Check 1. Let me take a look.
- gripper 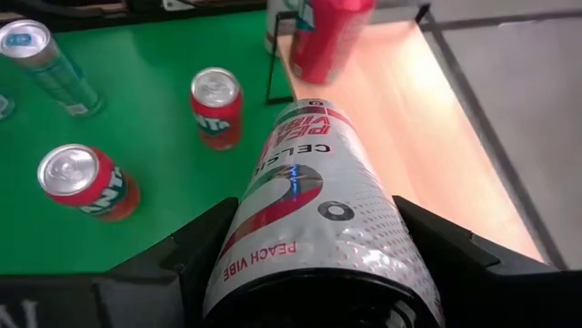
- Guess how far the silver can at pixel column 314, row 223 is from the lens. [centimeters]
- 7cm
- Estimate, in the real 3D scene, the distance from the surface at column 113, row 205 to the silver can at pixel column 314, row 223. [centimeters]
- 34cm
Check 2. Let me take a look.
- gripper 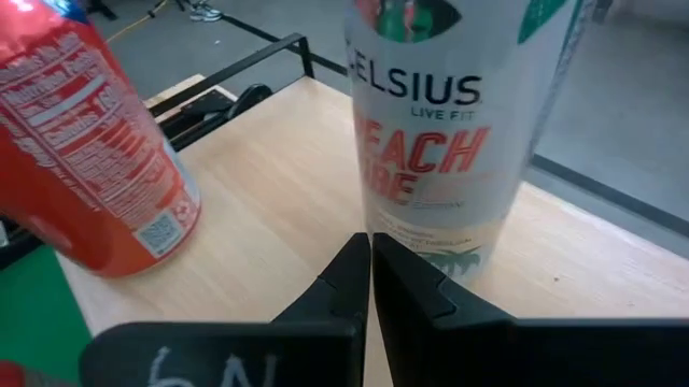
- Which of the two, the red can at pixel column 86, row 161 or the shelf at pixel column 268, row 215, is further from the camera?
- the shelf
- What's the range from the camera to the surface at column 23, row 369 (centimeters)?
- 19cm
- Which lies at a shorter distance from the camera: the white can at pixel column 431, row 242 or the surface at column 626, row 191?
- the white can at pixel column 431, row 242
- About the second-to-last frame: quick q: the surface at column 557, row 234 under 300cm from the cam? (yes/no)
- yes
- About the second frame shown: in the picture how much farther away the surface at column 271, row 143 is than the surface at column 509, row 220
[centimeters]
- 6cm
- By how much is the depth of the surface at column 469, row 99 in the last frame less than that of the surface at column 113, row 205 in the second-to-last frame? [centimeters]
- 27cm
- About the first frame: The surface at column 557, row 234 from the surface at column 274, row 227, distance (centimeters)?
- 193cm
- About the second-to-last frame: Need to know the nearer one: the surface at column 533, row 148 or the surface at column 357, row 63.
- the surface at column 357, row 63
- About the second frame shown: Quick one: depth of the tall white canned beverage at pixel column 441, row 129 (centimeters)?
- 8cm
